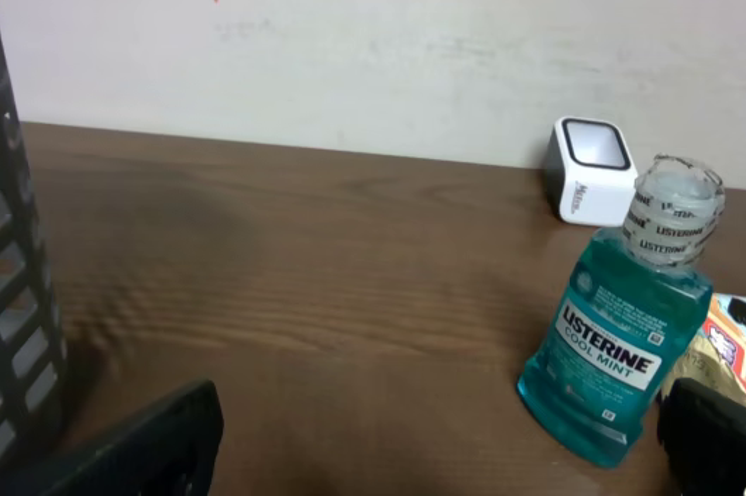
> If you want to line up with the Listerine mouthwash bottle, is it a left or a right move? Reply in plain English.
Relative to the gripper, the Listerine mouthwash bottle is on the right.
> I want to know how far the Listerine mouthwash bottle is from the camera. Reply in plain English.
The Listerine mouthwash bottle sits 221 millimeters from the camera.
